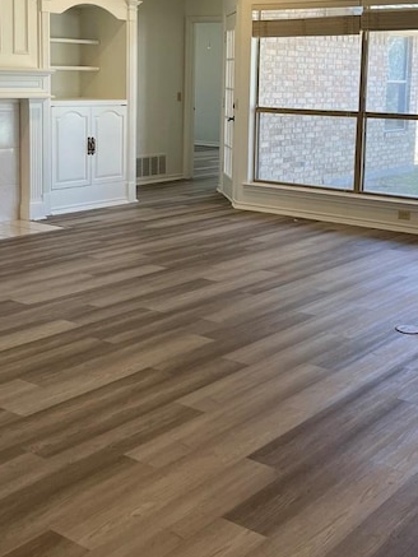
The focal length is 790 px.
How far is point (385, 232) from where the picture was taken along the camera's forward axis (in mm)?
6901

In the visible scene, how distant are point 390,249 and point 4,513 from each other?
4.33 m

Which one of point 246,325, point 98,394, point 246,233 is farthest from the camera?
point 246,233

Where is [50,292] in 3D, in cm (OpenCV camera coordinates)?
(-97, 8, 491)

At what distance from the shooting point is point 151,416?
10.5 feet

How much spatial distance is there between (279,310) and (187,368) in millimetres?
1055

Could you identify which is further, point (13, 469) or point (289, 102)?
point (289, 102)

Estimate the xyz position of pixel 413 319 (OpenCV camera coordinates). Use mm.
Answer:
(1152, 226, 4449)

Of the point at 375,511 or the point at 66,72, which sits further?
the point at 66,72

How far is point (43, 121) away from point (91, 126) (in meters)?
0.62

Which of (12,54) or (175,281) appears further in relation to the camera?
(12,54)

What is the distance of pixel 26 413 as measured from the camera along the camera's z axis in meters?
3.23

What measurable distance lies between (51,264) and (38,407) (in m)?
2.45

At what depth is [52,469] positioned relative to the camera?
2.80 meters

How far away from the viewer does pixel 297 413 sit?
324 cm

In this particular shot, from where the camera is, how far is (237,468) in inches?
111

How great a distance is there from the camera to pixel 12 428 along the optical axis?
3097 millimetres

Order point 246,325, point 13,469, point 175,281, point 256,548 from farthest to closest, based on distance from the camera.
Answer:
point 175,281 → point 246,325 → point 13,469 → point 256,548

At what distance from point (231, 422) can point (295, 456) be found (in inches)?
14.0

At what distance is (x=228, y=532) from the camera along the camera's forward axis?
2.45m

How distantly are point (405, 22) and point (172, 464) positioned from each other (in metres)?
5.08

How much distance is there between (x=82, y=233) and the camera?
21.8ft

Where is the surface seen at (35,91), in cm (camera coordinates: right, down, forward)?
(-156, -167, 692)
